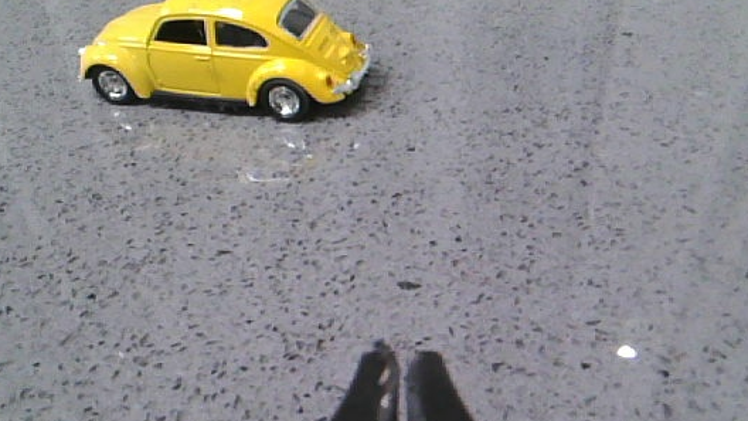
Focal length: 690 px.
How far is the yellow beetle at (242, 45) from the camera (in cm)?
26.4
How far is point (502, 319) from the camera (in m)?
0.179
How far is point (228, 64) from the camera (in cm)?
25.2
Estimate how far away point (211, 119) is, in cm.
26.3
